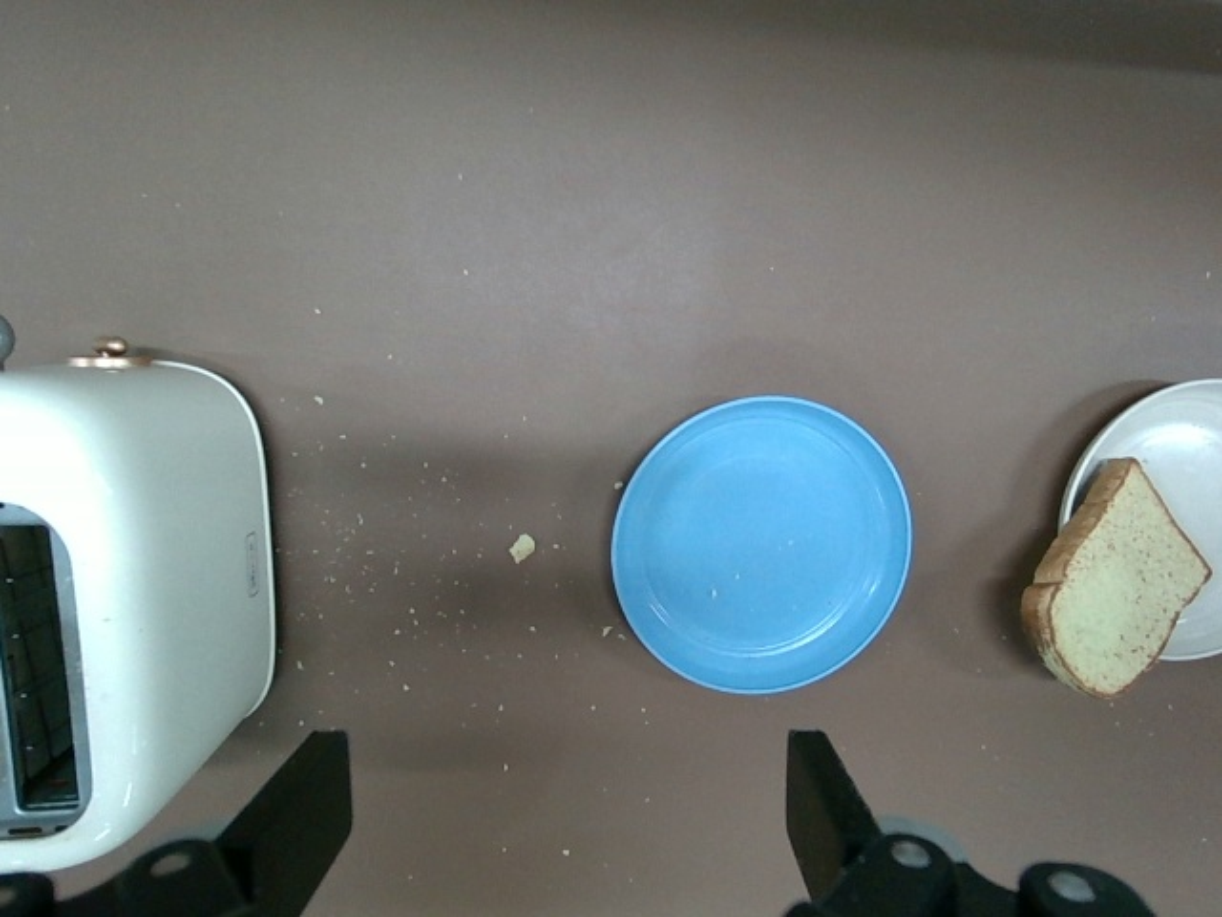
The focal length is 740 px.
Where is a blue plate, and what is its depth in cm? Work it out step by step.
Position in the image: (760, 543)
Edge pixels: (613, 544), (909, 544)
Size in pixels = 909 - 613 = 296 px
True size ≈ 19.6 cm
Depth = focal length * true size / size in pixels = 740 * 19.6 / 296 = 49.0 cm
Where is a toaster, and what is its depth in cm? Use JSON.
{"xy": [138, 602], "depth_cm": 31.8}
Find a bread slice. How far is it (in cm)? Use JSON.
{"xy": [1117, 577], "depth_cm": 48.5}
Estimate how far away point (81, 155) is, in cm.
42.6
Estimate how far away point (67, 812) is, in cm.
32.3
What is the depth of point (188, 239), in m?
0.44
